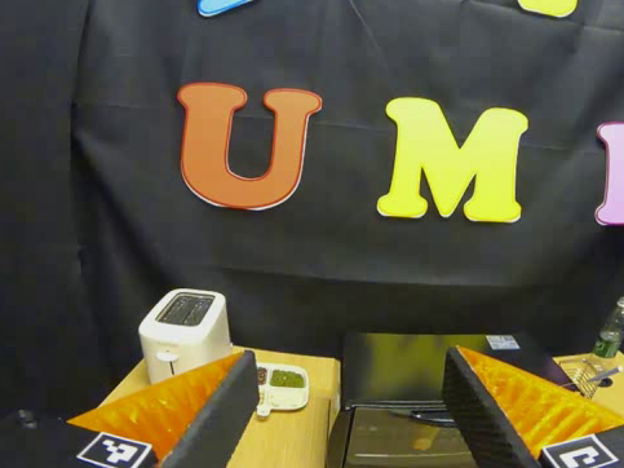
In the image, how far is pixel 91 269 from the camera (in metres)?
0.874

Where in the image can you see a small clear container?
(587, 376)

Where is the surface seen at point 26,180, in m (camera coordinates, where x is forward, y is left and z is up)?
(0.681, 0.580, 0.095)

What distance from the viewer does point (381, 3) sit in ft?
2.510

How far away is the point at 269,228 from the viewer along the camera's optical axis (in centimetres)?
91.5

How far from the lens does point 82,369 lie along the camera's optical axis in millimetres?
852

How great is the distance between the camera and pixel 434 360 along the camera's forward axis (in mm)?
543

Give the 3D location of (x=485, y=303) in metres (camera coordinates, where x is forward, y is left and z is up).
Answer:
(0.924, -0.410, -0.200)

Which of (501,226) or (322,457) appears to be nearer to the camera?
(322,457)

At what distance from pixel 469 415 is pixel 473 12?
0.952m

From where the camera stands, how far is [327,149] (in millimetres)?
866

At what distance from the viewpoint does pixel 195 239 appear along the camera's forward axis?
0.907 metres

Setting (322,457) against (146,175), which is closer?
(322,457)

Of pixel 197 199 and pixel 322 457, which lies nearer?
pixel 322 457

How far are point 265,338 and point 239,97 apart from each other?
62.7cm

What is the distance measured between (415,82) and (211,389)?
2.787ft

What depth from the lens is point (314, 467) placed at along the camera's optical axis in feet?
1.745

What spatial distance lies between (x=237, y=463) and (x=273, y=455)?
5.8 centimetres
